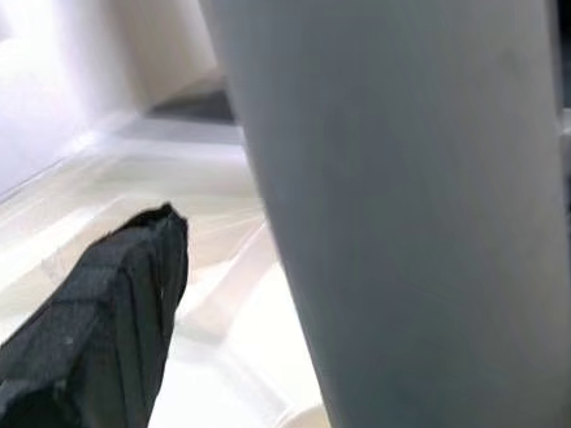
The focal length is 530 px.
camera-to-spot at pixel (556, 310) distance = 2.4 in.
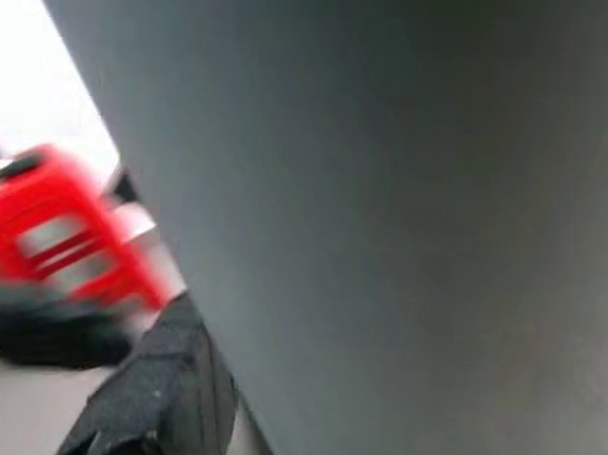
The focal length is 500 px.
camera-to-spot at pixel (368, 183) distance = 1.6 in.
